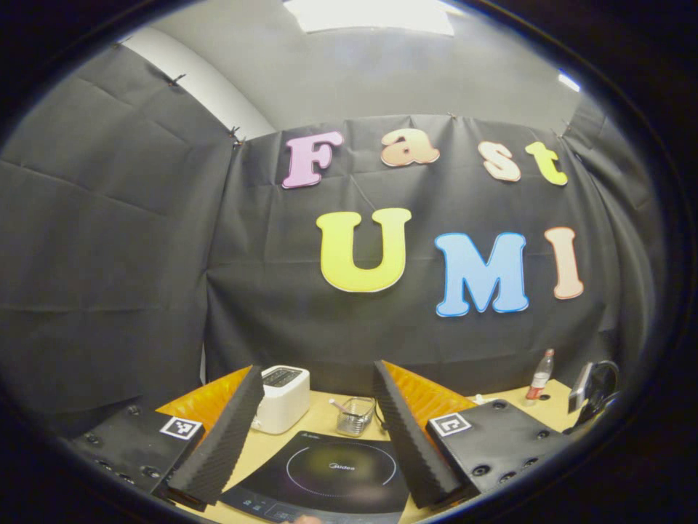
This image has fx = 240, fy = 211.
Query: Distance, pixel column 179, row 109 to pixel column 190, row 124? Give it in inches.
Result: 5.5 in
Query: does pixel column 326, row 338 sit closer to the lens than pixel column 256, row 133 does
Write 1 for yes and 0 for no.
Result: 1
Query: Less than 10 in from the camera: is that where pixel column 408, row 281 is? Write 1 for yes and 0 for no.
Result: 0
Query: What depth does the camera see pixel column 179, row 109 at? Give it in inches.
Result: 29.5 in
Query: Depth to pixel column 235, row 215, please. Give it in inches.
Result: 39.5 in
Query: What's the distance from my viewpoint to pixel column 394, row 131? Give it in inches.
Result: 40.5 in
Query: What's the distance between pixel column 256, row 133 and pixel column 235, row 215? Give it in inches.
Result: 71.6 in
